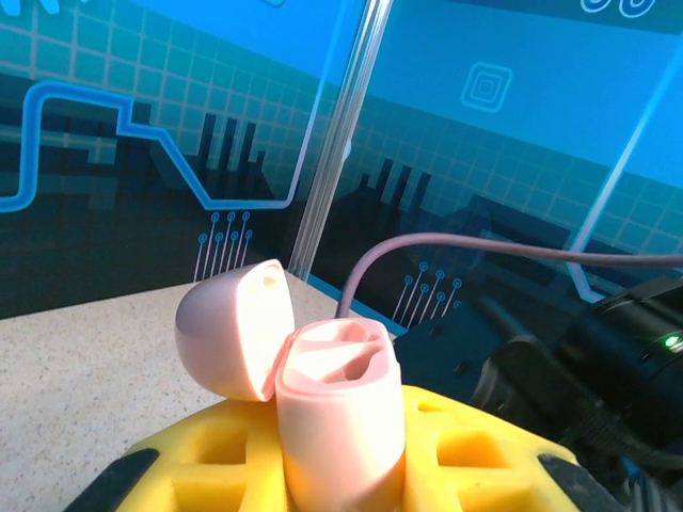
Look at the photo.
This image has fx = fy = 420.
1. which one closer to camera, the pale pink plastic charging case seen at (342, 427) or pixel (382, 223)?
The pale pink plastic charging case seen at (342, 427).
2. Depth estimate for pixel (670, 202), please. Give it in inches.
23.6 inches.
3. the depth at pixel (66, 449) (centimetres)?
38.0 centimetres.
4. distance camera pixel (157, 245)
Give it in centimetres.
65.6 centimetres.
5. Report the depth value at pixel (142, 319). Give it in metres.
0.599 metres.
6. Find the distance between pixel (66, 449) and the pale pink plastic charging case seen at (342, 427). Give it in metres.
0.440 metres.
